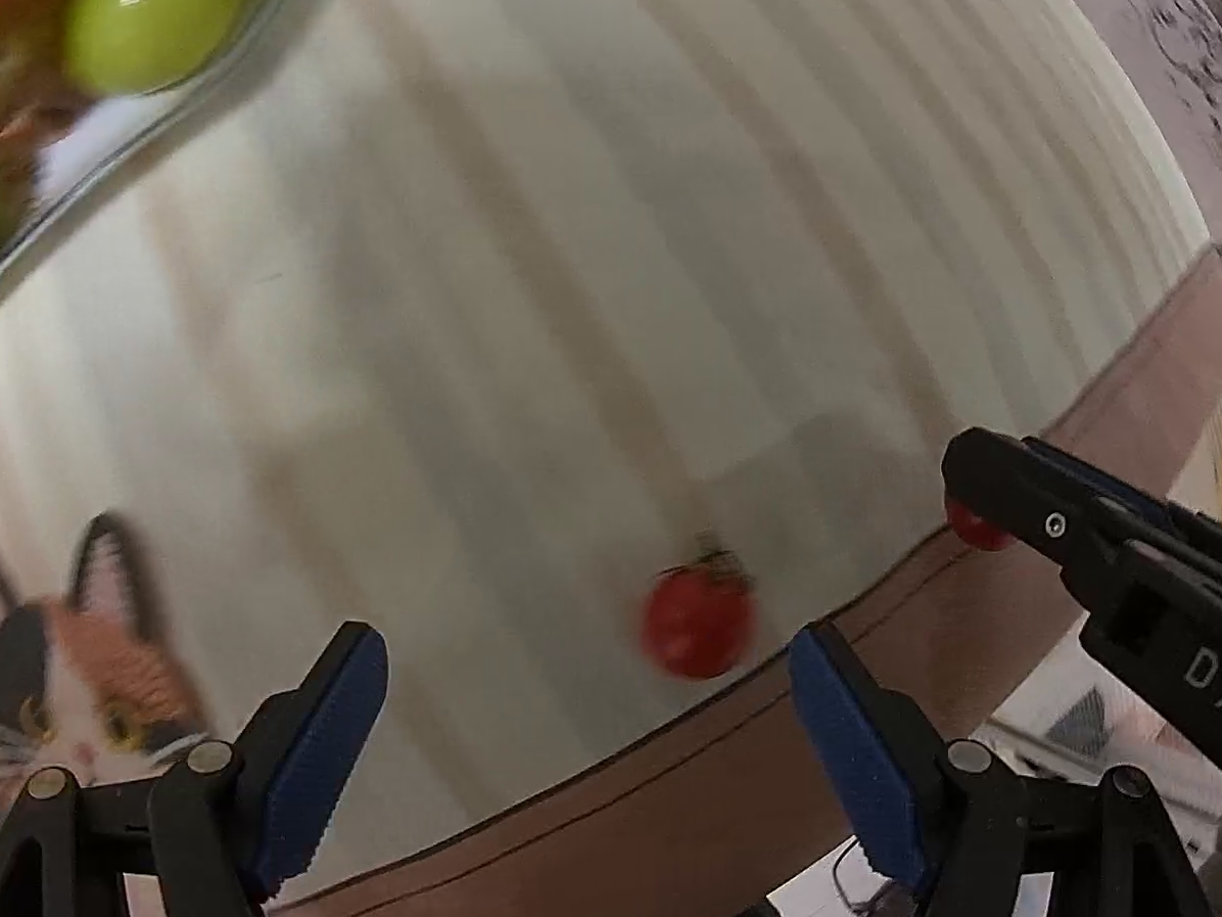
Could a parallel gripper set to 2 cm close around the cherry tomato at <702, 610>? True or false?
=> false
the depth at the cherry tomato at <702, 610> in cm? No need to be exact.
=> roughly 15 cm
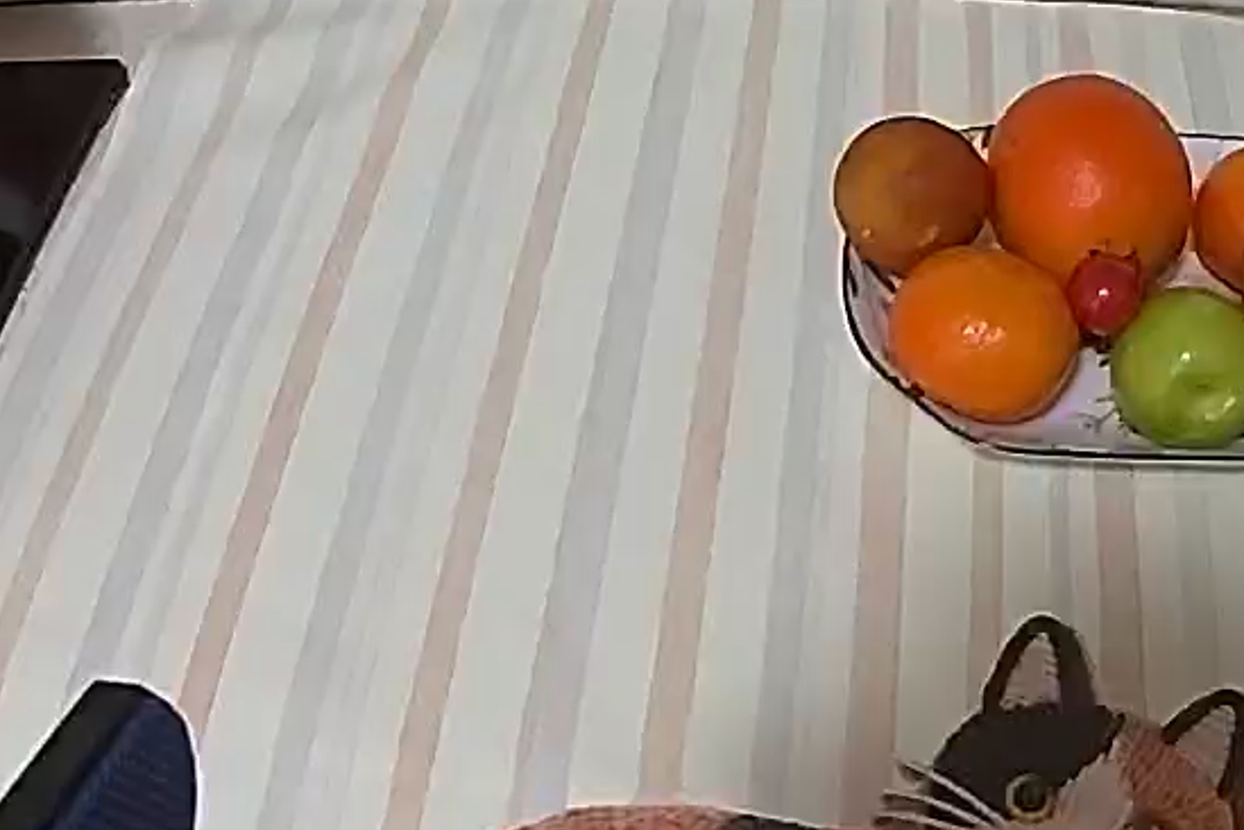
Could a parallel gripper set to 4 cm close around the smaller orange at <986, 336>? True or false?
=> false
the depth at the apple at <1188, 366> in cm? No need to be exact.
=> roughly 44 cm
